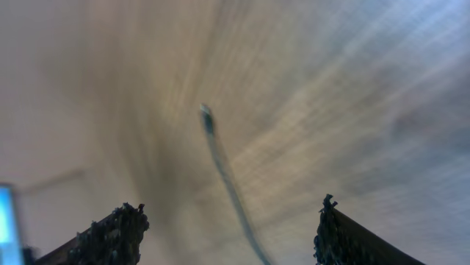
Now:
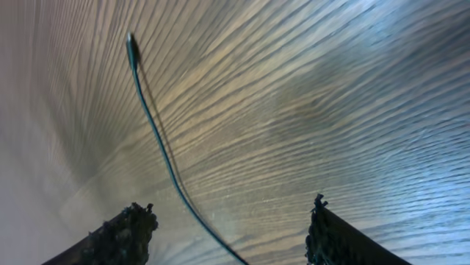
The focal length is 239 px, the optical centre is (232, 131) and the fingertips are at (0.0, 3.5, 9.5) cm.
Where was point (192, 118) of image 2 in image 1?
[263, 175]
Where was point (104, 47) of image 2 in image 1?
[178, 116]
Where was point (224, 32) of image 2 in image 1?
[290, 102]
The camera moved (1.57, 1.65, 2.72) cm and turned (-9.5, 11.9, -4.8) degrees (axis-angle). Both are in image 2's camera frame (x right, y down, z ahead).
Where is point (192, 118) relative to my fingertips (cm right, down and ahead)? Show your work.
In image 1: (263, 175)
Lens distortion: small
With the camera's turn undone = (263, 175) rotated by (9.5, -11.9, 4.8) degrees = (211, 135)
Shift in x = 211 − 192 = 19 px
Pixels from centre = 211 − 232 = -21 px
Depth = (focal length × move right − pixels from centre × move ahead) / shift = (239 × 1.57 − (-21) × 2.72) / 19 = (375.23 − (-57.12)) / 19 = 432.35 / 19 = 22.8 cm
Right of the camera = (x − centre x) × depth / focal length = (192 − 232) × 22.8 / 239 = -3.8 cm
Down from the camera = (y − centre y) × depth / focal length = (118 − 131) × 22.8 / 239 = -1.2 cm
Offset = (right, down, depth) − fingertips = (-3.8, -1.2, 22.8) − (0.0, 3.5, 9.5) = (-3.8, -4.7, 13.3) cm
Between the fingers? no
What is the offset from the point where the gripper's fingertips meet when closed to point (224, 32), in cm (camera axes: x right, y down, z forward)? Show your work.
In image 1: (290, 102)
Lens distortion: small
With the camera's turn undone = (290, 102) rotated by (9.5, -11.9, 4.8) degrees = (244, 65)
Shift in y = 65 − 32 = 33 px
Pixels from centre = 65 − 131 = -66 px
Depth = (focal length × move down − pixels from centre × move ahead) / shift = (239 × 1.65 − (-66) × 2.72) / 33 = (394.35 − (-179.52)) / 33 = 573.87 / 33 = 17.4 cm
Right of the camera = (x − centre x) × depth / focal length = (224 − 232) × 17.4 / 239 = -0.6 cm
Down from the camera = (y − centre y) × depth / focal length = (32 − 131) × 17.4 / 239 = -7.2 cm
Offset = (right, down, depth) − fingertips = (-0.6, -7.2, 17.4) − (0.0, 3.5, 9.5) = (-0.6, -10.7, 7.9) cm
Between the fingers? no
